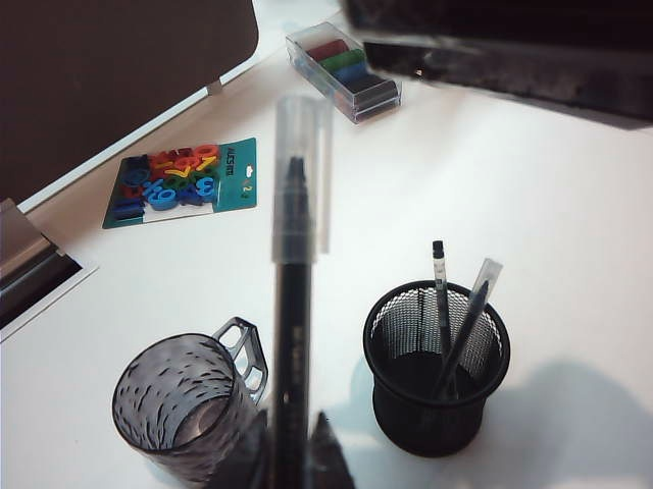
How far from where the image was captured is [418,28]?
0.08m

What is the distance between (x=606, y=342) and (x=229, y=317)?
328 millimetres

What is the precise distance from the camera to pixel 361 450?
347mm

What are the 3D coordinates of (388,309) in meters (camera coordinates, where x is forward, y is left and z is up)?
(0.321, -0.037, -0.044)

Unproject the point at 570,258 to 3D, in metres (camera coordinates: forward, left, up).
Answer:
(0.441, -0.223, -0.012)

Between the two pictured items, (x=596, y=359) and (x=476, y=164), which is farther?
(x=476, y=164)

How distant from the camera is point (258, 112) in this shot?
66.3 centimetres

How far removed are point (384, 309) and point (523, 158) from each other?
325mm

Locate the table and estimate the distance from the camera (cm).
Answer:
(571, 233), 46.0 cm

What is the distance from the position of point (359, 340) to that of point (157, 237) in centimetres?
26.3

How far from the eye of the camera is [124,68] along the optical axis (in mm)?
577

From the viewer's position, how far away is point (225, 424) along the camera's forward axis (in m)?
0.28

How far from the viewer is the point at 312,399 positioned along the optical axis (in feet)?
1.24

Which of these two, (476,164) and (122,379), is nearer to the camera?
(122,379)

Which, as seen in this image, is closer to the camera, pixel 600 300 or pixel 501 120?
pixel 600 300

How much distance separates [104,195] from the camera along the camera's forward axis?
57.6cm

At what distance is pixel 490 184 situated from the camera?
1.697 ft

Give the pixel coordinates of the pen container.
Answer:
(438, 368)

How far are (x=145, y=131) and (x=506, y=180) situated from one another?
484 millimetres
